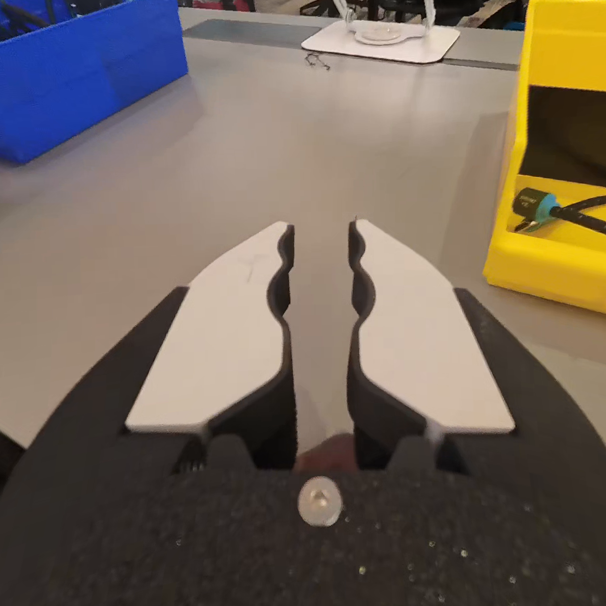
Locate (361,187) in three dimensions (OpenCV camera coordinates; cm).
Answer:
(5.3, -10.4, 30.1)

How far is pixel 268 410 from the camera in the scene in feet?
0.244

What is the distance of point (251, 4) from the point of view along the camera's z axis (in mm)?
2463

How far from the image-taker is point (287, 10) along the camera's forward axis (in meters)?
3.009

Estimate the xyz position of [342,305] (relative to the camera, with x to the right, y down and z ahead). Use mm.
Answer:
(27, -1, 231)

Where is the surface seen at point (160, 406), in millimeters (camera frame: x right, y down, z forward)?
(-25, 18, 70)

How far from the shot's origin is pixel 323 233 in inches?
10.69

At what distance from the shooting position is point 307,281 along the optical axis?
0.245 metres

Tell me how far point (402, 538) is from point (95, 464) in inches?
1.86

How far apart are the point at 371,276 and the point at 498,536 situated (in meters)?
0.061

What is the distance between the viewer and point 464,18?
241.6cm

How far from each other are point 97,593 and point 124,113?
0.504 m

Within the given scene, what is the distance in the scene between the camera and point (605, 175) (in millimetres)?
259

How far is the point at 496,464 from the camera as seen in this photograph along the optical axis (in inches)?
2.35

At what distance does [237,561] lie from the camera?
4.9cm

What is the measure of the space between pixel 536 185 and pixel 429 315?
275mm
